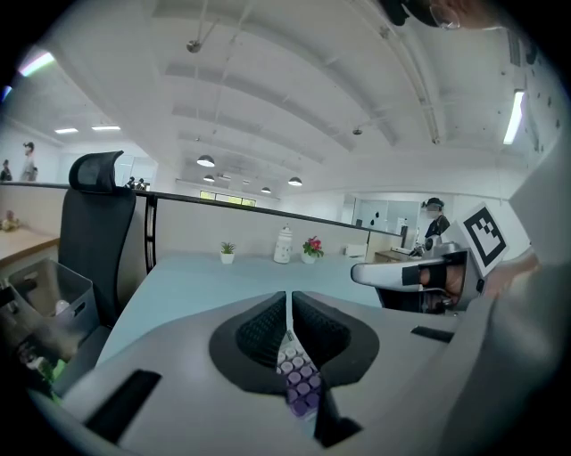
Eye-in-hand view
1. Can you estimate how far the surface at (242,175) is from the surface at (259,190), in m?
About 1.045 m
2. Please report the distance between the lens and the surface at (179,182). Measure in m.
About 4.514 m
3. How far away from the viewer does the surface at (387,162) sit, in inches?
About 126.2 in
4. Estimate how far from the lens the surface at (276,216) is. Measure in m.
About 0.753 m
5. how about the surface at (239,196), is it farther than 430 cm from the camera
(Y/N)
Y
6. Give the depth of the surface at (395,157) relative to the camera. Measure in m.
About 3.007 m
